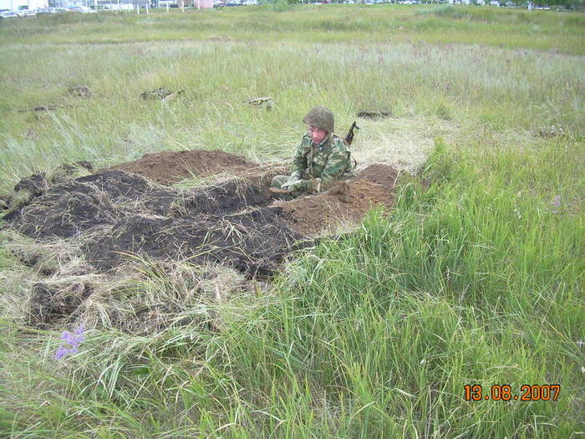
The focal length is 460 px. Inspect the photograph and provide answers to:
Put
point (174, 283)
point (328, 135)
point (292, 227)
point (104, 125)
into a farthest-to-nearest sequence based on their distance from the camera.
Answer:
1. point (104, 125)
2. point (328, 135)
3. point (292, 227)
4. point (174, 283)

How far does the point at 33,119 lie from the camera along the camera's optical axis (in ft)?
28.9

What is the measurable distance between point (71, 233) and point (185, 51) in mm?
12023

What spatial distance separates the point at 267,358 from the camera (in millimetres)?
2514

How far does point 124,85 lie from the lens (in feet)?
35.2

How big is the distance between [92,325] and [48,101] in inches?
372

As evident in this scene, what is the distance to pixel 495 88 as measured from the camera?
907 cm

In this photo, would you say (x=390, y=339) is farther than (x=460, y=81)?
No

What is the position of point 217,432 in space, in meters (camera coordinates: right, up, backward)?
(-0.35, -0.99, -2.12)

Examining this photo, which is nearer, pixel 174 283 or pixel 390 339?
pixel 390 339

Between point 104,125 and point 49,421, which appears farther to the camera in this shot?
point 104,125

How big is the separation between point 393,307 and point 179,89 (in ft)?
27.9

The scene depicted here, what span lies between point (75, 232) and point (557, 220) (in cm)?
402

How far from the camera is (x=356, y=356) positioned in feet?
7.95

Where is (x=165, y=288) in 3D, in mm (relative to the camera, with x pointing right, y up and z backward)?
(-839, -454, -3039)

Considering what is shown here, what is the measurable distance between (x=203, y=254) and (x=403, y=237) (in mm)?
1479

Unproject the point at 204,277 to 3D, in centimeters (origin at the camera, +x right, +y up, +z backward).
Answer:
(-61, -40, -315)

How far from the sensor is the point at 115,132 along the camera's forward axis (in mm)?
7254

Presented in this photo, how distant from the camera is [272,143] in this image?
20.5 feet

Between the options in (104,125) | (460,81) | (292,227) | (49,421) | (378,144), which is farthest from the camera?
(460,81)

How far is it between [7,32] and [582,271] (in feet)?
82.1

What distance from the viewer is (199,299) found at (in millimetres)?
2887

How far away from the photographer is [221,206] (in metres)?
4.52
